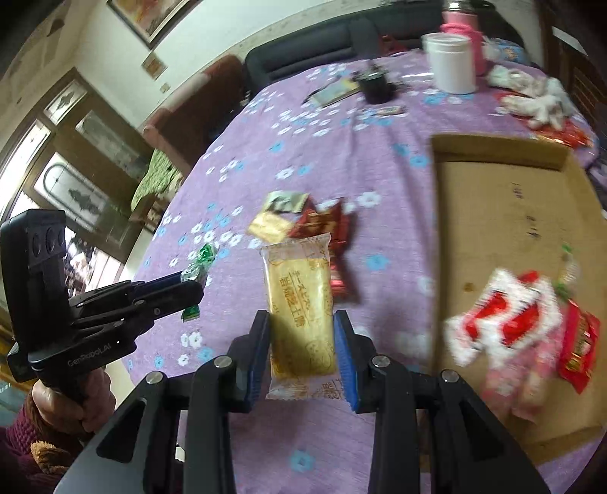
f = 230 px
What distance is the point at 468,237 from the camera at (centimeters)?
17.5 cm.
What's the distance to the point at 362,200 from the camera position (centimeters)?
25.3 cm.
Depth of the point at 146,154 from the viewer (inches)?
101.2 in.
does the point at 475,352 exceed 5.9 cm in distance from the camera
Yes.
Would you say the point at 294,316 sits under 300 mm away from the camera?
Yes.
